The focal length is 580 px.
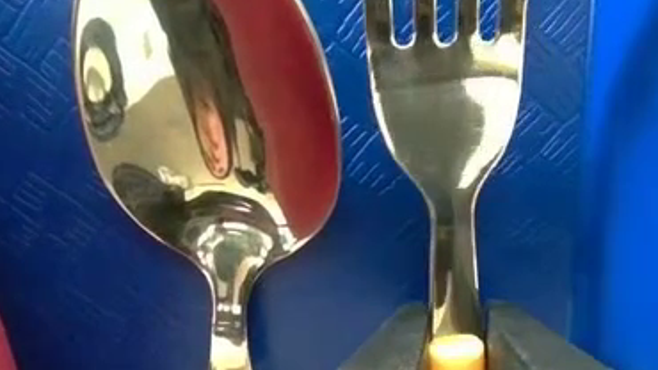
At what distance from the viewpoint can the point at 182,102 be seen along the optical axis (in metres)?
0.10

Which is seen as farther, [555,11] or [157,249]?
[157,249]

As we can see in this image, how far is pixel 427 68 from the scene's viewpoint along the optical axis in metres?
0.10

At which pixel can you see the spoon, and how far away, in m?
(205, 100), 0.104 m

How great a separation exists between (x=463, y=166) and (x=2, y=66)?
0.273 feet

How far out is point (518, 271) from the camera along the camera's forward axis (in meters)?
0.11

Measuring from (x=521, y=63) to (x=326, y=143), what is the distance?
0.120ft

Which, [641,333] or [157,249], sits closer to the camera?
[641,333]

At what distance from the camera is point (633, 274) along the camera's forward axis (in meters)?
0.10

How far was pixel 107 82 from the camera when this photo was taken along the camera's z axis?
0.11 meters

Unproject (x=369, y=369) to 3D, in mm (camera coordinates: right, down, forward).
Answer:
(5, 24, 74)

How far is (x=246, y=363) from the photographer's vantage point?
118 millimetres

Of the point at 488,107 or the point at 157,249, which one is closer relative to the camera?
the point at 488,107

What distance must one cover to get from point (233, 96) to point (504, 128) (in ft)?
0.15

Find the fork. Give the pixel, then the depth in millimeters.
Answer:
[445,64], 96 millimeters

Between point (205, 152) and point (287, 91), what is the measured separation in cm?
1.8

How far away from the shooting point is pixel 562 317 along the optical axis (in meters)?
0.11

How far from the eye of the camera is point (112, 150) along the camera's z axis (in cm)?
10.9

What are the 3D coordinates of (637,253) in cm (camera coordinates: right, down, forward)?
(5.4, 1.2, 9.5)
